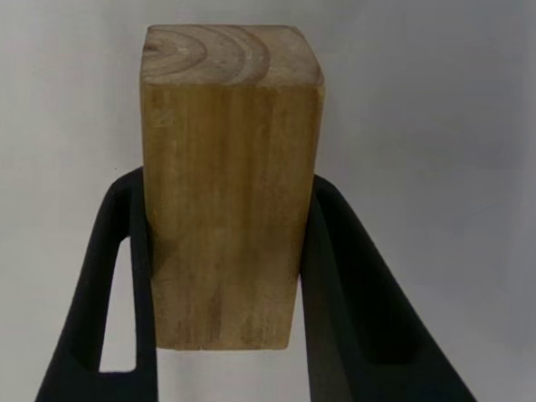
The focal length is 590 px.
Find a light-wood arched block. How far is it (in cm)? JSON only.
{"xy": [225, 186], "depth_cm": 10.3}
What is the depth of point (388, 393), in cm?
7.3
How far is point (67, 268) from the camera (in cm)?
18.0
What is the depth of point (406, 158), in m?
0.149
